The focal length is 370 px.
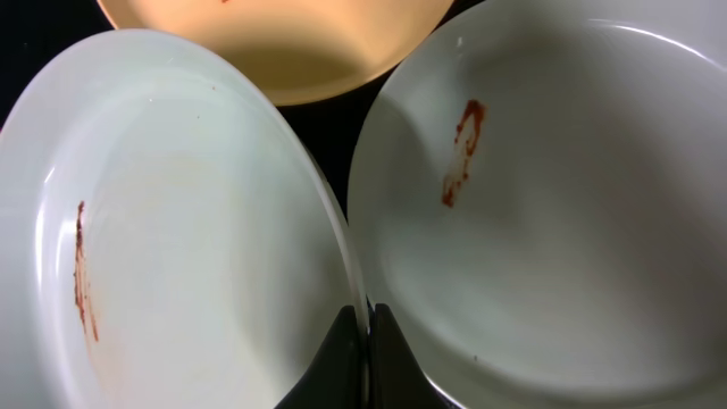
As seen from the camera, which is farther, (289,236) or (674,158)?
(674,158)

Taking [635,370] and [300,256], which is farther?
[635,370]

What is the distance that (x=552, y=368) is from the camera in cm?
14.5

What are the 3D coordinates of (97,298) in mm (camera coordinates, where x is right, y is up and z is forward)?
(-103, -37, 142)

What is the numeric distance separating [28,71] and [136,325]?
0.492ft

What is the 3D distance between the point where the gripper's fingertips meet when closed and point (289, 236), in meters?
0.04

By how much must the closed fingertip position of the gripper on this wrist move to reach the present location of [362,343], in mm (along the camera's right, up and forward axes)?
(1, 4, -15)

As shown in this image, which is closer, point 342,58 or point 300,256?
point 300,256

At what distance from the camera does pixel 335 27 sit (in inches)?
6.87

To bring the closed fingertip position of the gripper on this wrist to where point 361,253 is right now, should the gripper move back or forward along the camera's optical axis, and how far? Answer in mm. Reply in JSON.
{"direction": "forward", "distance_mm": 58}

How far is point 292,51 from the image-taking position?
17.5 cm

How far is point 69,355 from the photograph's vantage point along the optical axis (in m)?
0.14

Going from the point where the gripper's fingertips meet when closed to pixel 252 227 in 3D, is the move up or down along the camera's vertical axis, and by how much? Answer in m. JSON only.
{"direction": "up", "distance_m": 0.027}

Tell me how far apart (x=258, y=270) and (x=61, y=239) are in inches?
3.72

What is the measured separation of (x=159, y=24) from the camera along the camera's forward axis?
0.17 metres

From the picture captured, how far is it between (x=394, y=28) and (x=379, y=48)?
0.036ft

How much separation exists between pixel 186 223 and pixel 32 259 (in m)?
0.08

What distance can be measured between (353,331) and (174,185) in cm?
8.7

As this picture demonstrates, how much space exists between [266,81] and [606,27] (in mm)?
150

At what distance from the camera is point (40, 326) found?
0.485 feet

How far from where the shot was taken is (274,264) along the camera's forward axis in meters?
0.12

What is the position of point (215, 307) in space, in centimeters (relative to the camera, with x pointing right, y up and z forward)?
(-4.9, -3.5, 12.3)

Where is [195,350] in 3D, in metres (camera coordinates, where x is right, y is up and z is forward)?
(-0.056, -0.051, 0.126)

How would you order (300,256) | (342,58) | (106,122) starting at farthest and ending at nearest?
(342,58)
(106,122)
(300,256)

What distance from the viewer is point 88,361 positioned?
142mm

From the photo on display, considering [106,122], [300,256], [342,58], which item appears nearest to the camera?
[300,256]

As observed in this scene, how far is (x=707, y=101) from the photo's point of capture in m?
0.15
